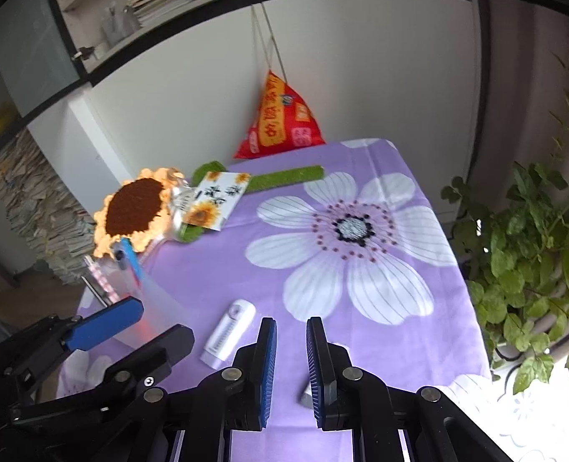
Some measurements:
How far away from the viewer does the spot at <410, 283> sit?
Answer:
approx. 236 mm
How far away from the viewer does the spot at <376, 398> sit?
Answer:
approx. 59 mm
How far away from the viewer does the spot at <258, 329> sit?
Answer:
approx. 247 mm
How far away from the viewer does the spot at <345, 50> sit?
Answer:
approx. 478 mm
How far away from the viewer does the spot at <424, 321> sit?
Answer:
approx. 206 mm
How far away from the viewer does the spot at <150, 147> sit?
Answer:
approx. 651 mm
